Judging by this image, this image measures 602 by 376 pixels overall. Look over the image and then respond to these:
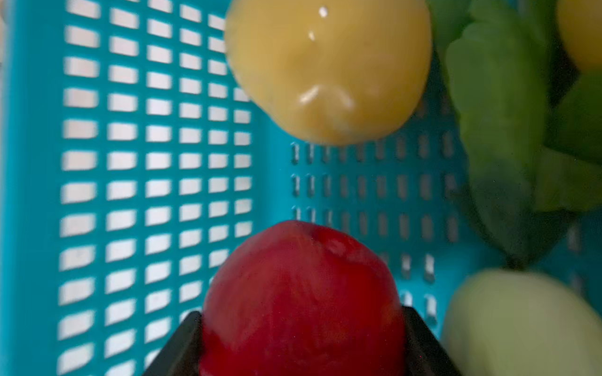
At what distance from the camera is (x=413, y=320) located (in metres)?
0.09

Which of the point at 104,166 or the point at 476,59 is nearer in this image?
the point at 476,59

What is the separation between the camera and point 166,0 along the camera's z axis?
129mm

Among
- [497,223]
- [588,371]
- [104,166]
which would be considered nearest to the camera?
[588,371]

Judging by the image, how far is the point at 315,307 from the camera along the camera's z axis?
0.08 m

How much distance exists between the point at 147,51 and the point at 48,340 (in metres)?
0.10

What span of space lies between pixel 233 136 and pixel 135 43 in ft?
0.18

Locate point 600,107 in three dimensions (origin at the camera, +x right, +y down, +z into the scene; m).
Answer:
(0.078, -0.020, 0.081)

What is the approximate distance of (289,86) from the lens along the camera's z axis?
10.0cm

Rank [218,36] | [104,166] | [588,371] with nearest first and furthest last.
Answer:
[588,371], [104,166], [218,36]

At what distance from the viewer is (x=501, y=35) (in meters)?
0.09

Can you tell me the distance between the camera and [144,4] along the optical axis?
12.4 centimetres

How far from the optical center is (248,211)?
16.4 cm

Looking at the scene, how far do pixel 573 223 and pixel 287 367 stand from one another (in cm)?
9.1

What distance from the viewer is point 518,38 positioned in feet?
0.28

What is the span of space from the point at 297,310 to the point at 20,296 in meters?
0.09

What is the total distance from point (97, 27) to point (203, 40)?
44 mm

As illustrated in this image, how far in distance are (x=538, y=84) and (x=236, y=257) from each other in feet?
0.32

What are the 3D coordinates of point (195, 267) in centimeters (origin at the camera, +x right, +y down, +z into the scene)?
(-4.7, 3.2, 14.5)

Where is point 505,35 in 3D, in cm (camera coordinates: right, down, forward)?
(5.9, -4.1, 8.7)

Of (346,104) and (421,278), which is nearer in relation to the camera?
(346,104)

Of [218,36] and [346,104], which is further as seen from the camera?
[218,36]

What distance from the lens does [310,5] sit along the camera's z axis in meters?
0.10
